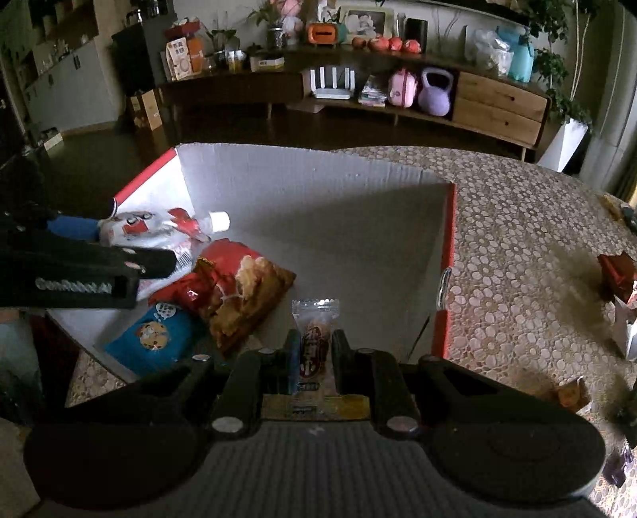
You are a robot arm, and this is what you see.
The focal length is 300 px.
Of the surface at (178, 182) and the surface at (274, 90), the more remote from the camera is the surface at (274, 90).
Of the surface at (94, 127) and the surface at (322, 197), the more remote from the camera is the surface at (94, 127).
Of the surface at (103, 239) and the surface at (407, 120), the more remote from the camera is the surface at (407, 120).
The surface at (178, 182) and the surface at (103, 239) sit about 15 cm from each other.
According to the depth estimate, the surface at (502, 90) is 107 cm from the camera.
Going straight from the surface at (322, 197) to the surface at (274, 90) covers 165 cm.
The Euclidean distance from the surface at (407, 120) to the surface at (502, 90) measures 66 cm.
